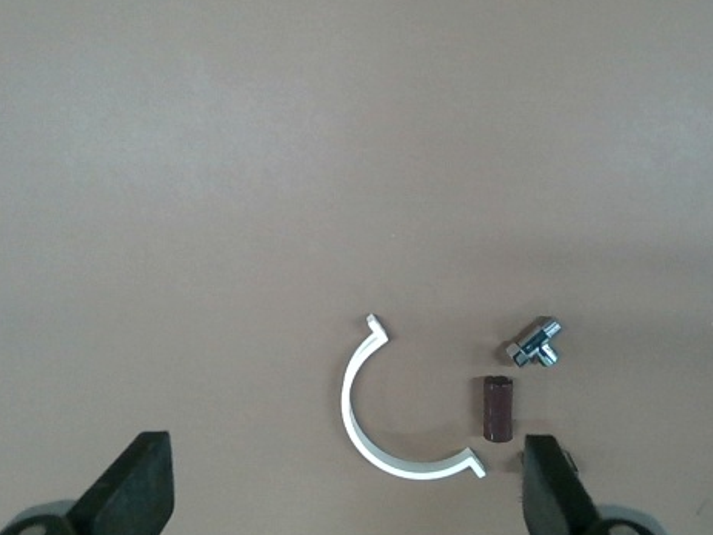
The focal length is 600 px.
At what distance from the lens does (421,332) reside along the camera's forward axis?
61.4 centimetres

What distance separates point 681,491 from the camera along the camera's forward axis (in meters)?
0.63

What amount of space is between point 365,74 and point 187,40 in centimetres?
17.8

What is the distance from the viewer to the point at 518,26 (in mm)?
567

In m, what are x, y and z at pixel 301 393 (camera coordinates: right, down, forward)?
(-0.057, 0.130, 0.628)

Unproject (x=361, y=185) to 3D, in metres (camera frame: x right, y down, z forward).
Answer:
(0.005, -0.082, 0.595)

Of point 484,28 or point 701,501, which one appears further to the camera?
point 701,501

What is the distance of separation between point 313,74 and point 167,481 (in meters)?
0.49

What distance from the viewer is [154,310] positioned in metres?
0.62

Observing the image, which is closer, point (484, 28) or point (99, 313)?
point (484, 28)

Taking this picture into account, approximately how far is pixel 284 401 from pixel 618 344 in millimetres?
351

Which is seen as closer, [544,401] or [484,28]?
[484,28]

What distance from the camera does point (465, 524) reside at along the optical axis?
0.64 m

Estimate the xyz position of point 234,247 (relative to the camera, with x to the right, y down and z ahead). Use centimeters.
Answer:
(-12.2, -2.1, 60.9)

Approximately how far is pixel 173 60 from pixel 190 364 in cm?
30.6

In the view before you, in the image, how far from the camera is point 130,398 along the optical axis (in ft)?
2.09

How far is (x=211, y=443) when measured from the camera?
639mm

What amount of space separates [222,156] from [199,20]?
133 mm

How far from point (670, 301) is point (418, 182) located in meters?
0.29

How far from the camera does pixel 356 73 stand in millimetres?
580

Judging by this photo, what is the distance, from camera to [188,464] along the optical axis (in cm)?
64.3
